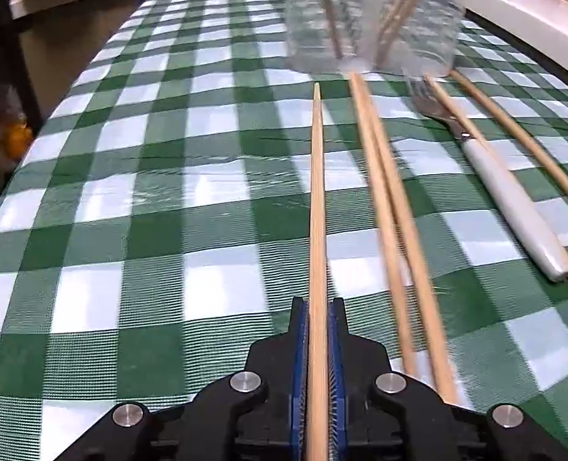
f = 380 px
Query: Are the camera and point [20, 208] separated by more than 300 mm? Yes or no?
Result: no
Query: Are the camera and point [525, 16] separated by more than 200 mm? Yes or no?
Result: yes
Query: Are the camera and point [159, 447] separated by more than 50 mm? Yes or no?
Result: yes
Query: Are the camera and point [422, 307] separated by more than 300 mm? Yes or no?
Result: no
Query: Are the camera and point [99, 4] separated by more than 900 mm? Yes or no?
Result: no
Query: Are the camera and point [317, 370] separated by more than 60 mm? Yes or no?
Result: yes
